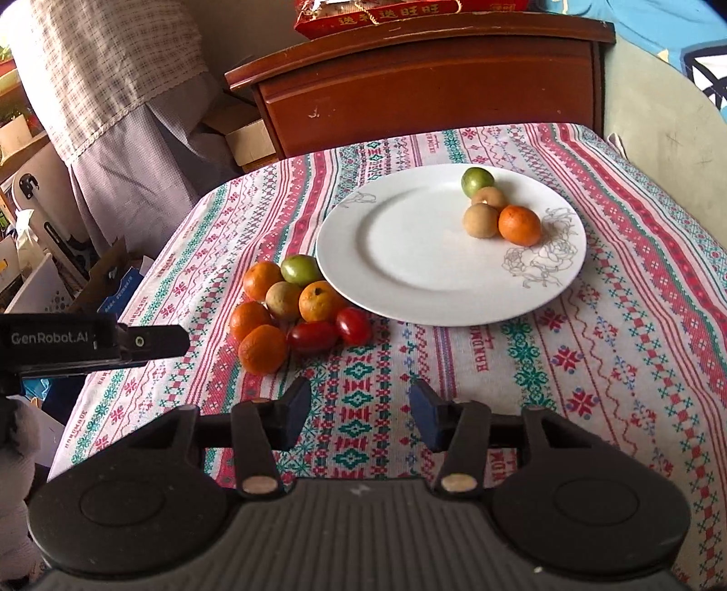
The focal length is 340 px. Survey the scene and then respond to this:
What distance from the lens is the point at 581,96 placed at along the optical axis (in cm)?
29.8

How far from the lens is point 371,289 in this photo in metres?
0.212

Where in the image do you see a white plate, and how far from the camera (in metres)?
(409, 254), 0.242 metres

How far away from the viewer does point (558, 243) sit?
20.4cm

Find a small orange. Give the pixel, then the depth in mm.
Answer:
(519,224), 203 mm

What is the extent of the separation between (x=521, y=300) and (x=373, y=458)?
118 millimetres

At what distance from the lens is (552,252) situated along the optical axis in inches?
7.84

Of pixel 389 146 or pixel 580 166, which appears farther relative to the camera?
pixel 389 146

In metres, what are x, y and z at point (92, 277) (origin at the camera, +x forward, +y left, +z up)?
(0.470, 0.483, 0.053)

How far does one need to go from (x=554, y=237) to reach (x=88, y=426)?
39.5 cm

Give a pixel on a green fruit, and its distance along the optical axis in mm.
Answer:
(477, 181), 251 mm

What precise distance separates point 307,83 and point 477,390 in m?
0.392

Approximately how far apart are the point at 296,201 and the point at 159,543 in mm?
365

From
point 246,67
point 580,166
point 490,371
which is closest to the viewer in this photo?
point 490,371

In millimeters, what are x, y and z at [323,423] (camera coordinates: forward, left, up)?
(172, 19, -62)

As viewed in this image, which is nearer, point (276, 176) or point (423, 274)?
point (423, 274)

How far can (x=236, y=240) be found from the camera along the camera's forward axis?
34.3 cm

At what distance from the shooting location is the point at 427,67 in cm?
31.8

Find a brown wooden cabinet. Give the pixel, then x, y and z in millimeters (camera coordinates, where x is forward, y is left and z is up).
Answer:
(427, 82), at (333, -81, 266)

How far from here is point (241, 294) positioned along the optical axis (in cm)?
27.4

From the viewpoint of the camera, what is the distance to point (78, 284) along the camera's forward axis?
24.51 inches
